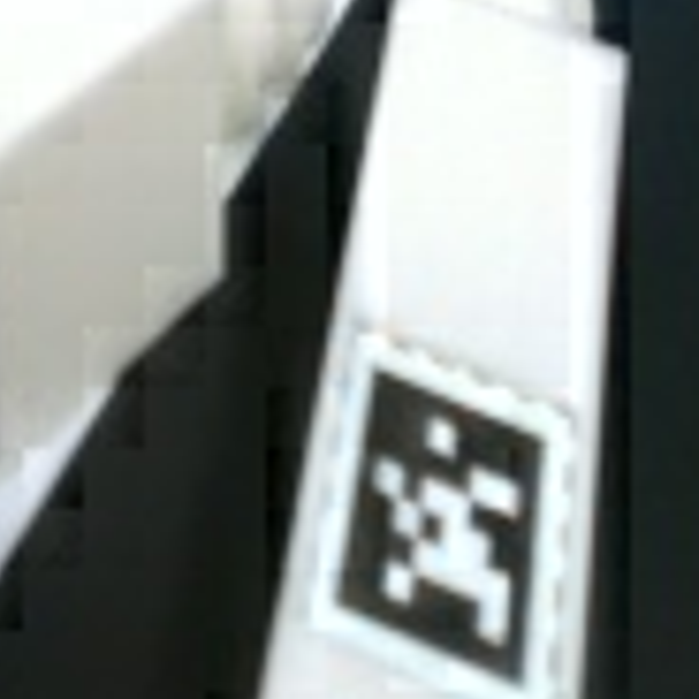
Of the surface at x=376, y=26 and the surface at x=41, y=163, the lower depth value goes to the surface at x=41, y=163.
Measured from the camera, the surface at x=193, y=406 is 169 mm away.
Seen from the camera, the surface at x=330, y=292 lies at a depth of 180 mm.
